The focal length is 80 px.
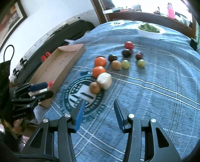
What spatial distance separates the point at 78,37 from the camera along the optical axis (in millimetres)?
1057

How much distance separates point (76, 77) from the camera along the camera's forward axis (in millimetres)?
241

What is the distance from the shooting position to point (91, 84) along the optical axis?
175 millimetres

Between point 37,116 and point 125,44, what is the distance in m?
0.41

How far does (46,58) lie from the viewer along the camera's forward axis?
2.888ft

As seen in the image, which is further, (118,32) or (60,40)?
(60,40)

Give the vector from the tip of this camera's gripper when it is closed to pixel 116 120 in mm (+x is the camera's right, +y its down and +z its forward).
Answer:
(33, 36, 2)

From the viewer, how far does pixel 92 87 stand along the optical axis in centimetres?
17.3

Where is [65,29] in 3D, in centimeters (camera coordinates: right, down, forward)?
(-54.9, -87.2, 95.0)

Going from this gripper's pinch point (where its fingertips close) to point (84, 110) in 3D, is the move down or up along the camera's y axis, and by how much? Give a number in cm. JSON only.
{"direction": "down", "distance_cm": 2.8}

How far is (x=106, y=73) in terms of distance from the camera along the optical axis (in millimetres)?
178

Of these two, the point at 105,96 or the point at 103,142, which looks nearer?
the point at 103,142

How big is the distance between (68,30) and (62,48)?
2.969ft

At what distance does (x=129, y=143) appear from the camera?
0.04 meters

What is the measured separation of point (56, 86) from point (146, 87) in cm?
25.9

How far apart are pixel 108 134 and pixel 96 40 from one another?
1.293 feet

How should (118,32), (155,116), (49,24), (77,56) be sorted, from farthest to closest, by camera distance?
1. (49,24)
2. (118,32)
3. (77,56)
4. (155,116)

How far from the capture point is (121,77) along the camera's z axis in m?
0.19

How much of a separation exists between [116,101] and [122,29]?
396mm

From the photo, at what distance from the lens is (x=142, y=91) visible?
14.7 cm

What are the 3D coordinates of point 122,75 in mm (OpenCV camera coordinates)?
(59, -17, 189)

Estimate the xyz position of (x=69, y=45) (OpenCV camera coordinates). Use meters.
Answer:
(-0.150, -0.190, 0.348)

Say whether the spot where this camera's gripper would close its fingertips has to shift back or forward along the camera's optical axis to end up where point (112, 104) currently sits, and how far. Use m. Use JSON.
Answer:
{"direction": "forward", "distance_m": 0.026}

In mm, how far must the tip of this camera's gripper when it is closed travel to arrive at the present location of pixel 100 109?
35

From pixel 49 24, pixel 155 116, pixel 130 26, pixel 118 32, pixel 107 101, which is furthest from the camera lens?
pixel 49 24

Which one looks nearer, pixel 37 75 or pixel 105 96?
pixel 105 96

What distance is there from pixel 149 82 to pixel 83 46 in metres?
0.29
